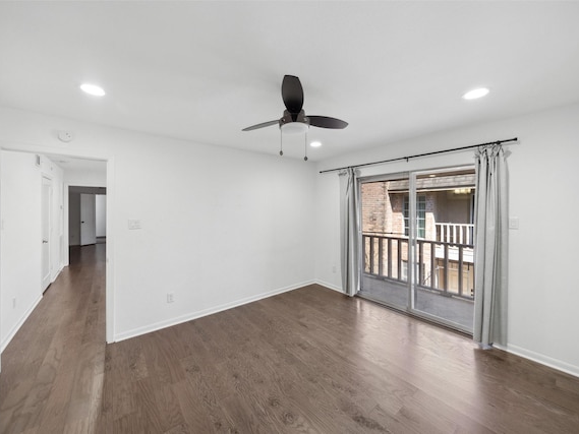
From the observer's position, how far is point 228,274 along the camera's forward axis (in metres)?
3.68

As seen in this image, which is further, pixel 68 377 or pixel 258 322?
pixel 258 322

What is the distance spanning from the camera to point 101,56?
4.83ft

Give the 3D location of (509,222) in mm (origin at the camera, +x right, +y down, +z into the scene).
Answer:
(2314, 55, 2604)

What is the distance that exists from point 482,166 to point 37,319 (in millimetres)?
5842

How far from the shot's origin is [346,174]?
13.7ft

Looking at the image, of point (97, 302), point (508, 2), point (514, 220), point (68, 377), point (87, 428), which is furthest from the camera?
point (97, 302)

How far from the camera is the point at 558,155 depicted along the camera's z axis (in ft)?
7.68

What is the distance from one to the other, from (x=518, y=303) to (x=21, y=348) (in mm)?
5253

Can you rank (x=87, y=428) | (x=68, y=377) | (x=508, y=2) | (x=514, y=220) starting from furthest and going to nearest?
(x=514, y=220), (x=68, y=377), (x=87, y=428), (x=508, y=2)

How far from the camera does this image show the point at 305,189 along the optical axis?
15.4 feet

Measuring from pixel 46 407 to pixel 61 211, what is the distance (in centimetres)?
560

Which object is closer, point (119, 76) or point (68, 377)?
point (119, 76)

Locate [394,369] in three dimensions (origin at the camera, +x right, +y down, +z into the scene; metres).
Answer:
(0.98, 1.43, 2.29)

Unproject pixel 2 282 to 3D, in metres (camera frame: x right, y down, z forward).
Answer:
(-3.26, 0.74, 2.65)

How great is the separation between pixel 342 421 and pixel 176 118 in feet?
9.88

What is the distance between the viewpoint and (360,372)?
2249 mm

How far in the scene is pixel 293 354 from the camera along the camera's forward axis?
8.28ft

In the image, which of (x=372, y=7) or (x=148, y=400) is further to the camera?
(x=148, y=400)

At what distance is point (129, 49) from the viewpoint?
55.8 inches

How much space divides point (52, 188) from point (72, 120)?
11.7 ft

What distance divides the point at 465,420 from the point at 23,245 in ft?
17.2

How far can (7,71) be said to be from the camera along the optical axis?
1.60 metres
